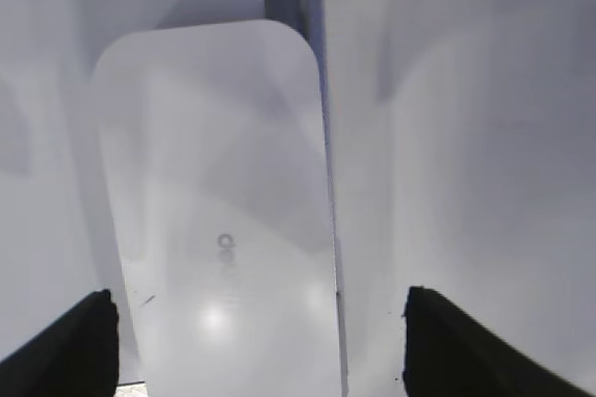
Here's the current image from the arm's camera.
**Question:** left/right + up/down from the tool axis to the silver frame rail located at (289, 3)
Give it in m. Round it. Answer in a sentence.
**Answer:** To line the gripper up with the silver frame rail located at (289, 3), it should move 0.01 m right and 0.07 m up.

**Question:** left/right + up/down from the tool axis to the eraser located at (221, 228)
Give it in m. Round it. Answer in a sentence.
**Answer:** To line the gripper up with the eraser located at (221, 228), it should move 0.01 m left and 0.01 m up.

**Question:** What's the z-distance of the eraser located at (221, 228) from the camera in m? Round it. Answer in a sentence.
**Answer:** Along the camera's viewing axis, the eraser located at (221, 228) is 0.15 m out.

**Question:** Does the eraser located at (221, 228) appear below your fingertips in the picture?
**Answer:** No.

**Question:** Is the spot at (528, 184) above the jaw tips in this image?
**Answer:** Yes.

